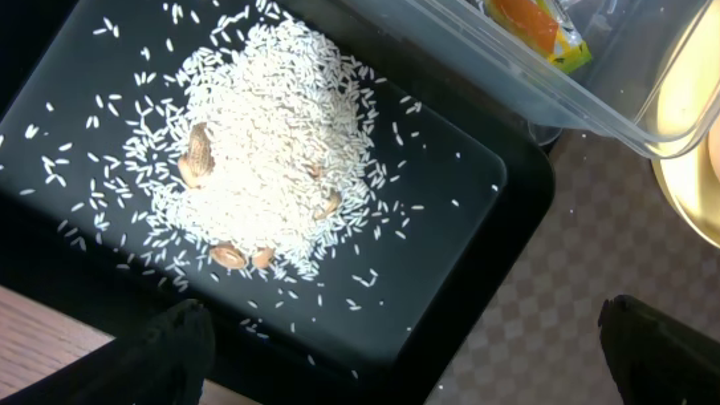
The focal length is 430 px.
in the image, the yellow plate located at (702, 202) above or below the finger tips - above
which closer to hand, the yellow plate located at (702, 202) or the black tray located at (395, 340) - the black tray
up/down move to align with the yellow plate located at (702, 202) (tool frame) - down 0.075 m
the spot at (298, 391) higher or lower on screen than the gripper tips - lower
